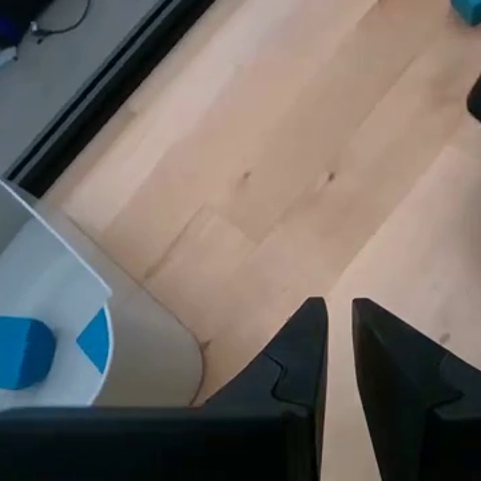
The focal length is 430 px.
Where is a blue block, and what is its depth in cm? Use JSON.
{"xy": [20, 341], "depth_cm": 23.9}
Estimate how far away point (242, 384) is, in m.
0.064
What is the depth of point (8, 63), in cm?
190.1
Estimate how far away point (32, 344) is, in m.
0.242
